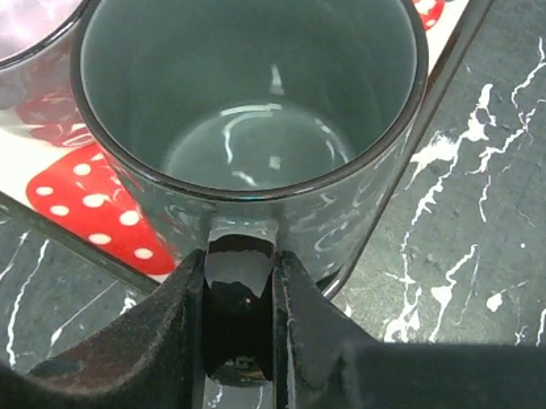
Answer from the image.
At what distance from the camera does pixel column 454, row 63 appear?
0.240 meters.

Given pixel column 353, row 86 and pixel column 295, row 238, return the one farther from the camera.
Pixel column 353, row 86.

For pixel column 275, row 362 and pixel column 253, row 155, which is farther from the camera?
Pixel column 253, row 155.

